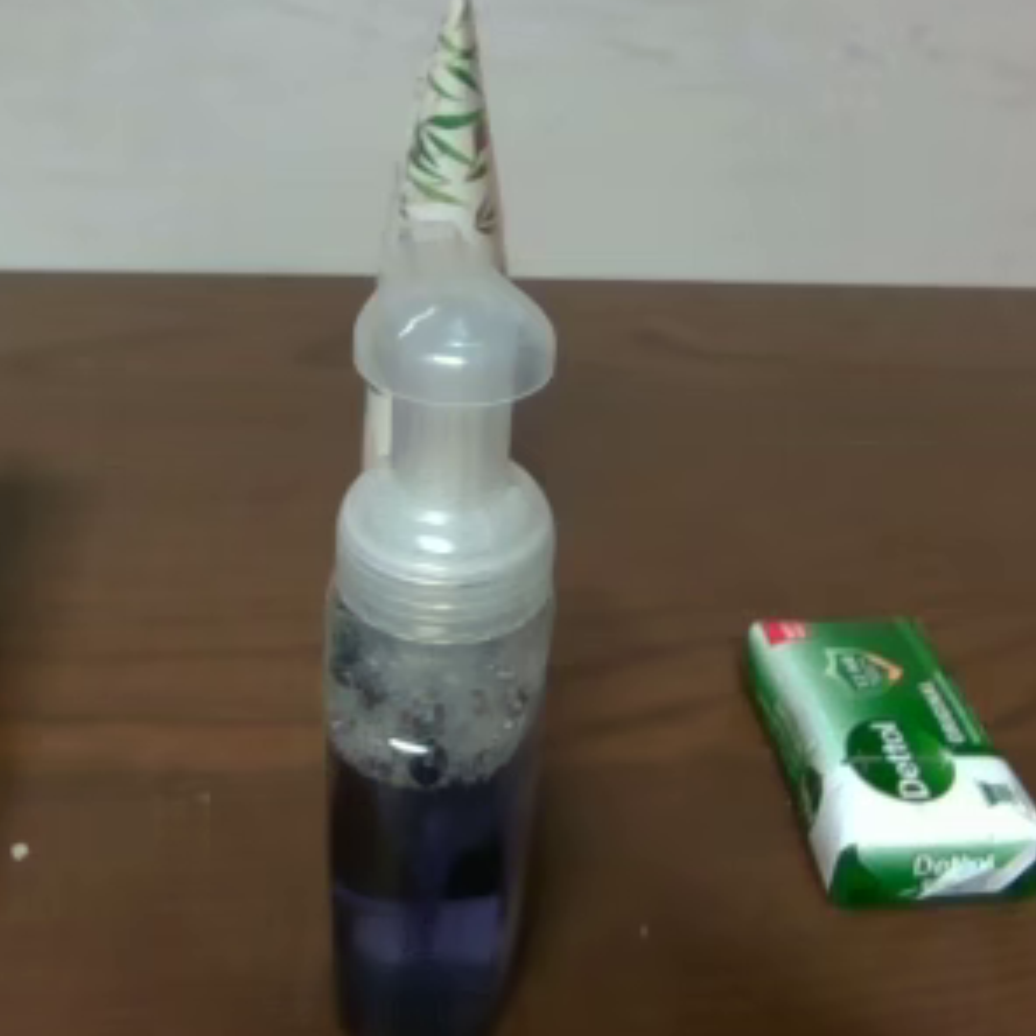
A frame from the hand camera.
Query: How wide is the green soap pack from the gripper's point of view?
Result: 0.054 meters
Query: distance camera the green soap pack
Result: 0.282 meters
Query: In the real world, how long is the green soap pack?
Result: 0.084 meters
